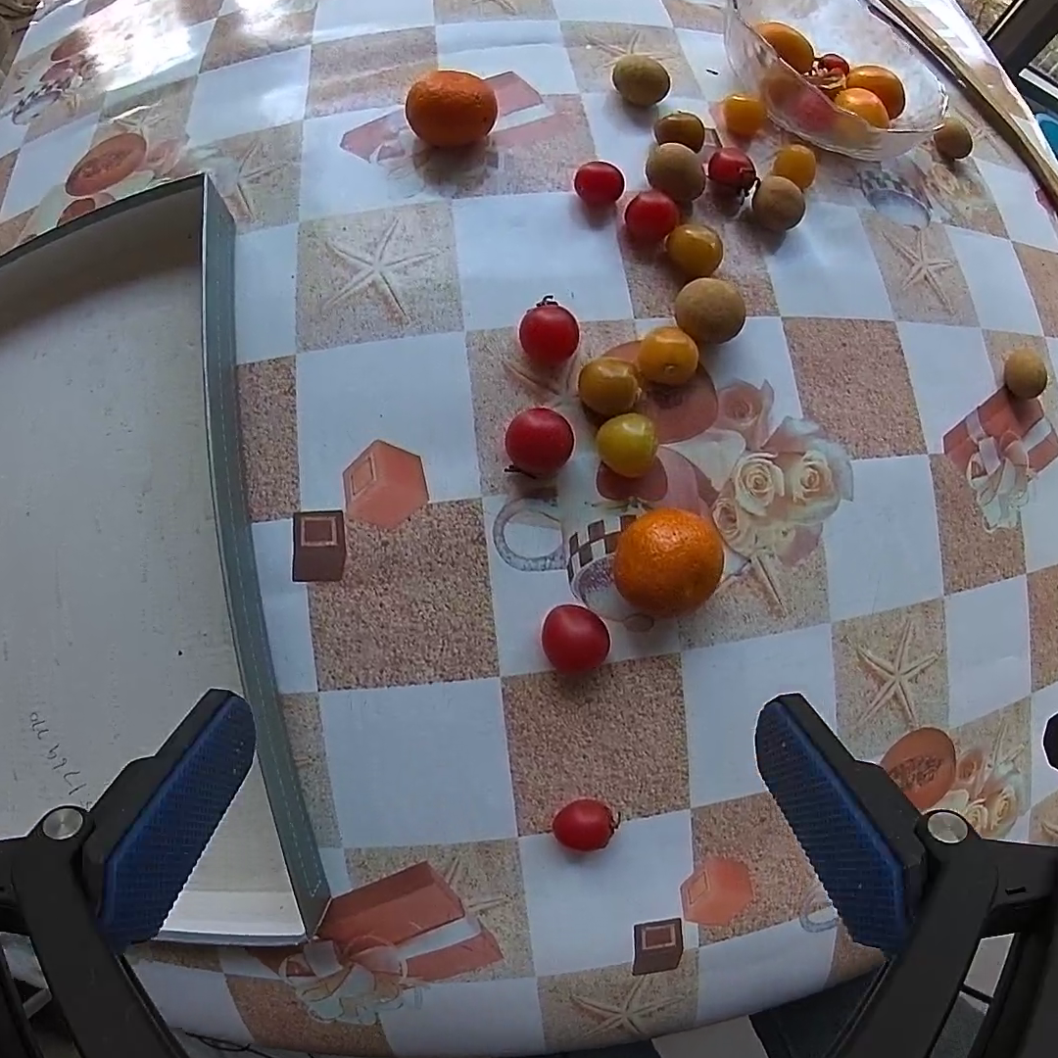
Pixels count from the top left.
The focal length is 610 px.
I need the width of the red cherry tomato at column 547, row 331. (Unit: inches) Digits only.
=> 0.9
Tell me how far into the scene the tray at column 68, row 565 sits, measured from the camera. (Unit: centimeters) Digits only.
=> 20.2
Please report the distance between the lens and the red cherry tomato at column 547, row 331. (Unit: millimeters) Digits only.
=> 205
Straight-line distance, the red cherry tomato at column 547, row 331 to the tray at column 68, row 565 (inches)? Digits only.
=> 8.4
